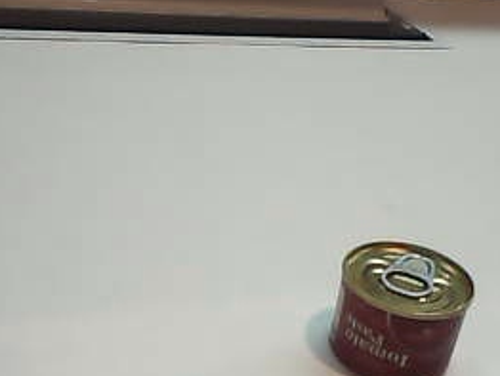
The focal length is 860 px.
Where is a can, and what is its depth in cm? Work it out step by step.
Position in the image: (403, 300)
Edges: (337, 298), (458, 328)
Span in the image = √((458 - 337)² + (328 - 298)²) = 125 px
Actual span ≈ 4.9 cm
Distance from the camera = focal length · actual span / span in the image = 860 · 4.9 / 125 = 33.7 cm
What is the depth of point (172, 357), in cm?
34.5
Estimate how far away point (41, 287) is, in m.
0.373
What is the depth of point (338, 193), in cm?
48.5
